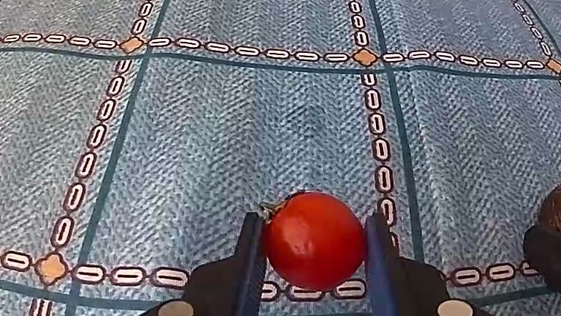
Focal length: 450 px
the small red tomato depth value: 4 inches.
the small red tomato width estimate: 1 inch.
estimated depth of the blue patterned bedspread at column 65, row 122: 7 inches.
